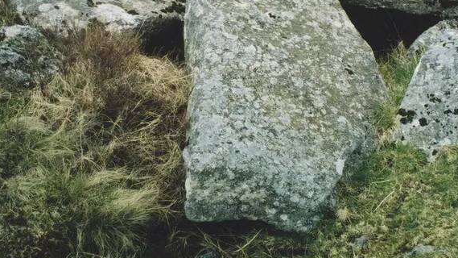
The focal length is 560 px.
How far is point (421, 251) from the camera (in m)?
3.566
